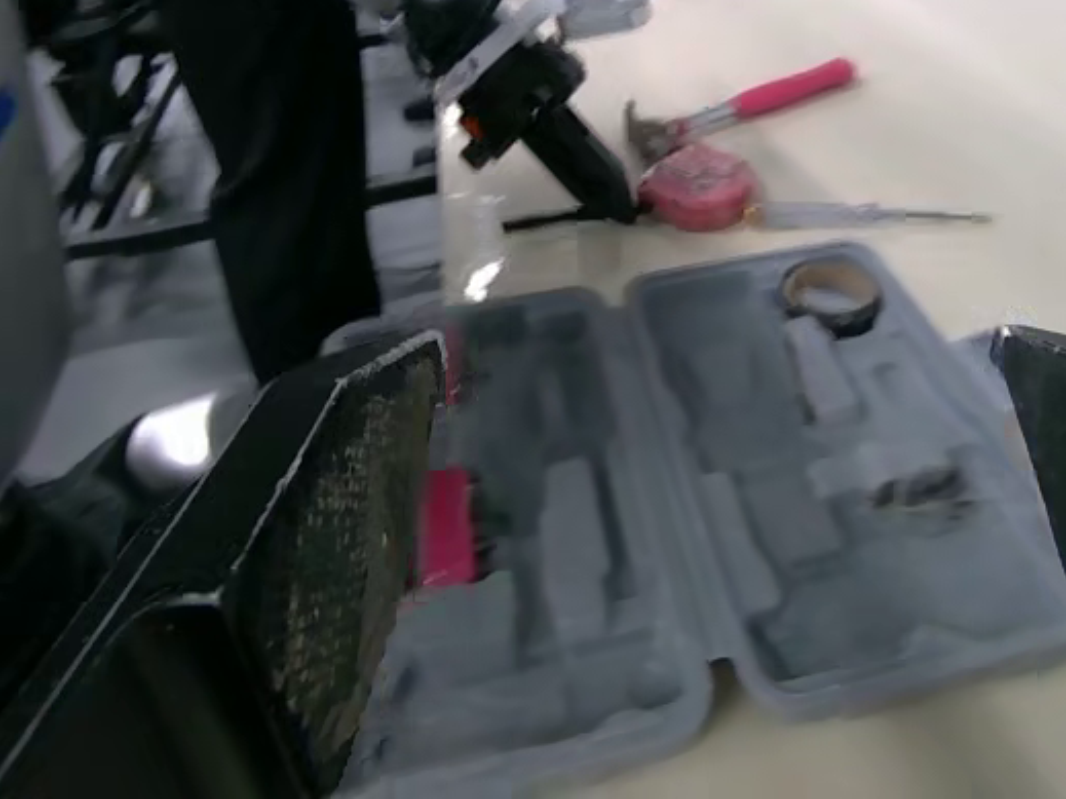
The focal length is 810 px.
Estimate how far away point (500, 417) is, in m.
0.314
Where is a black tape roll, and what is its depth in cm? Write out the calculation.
Pixel: (841, 280)
Opposite edges: (787, 272), (878, 316)
Span in the image = √((878 − 787)² + (316 − 272)²) = 101 px
Actual span ≈ 4.3 cm
Distance = focal length × actual span ÷ span in the image = 810 × 4.3 ÷ 101 = 34.5 cm
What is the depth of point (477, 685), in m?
0.231
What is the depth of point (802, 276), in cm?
35.5
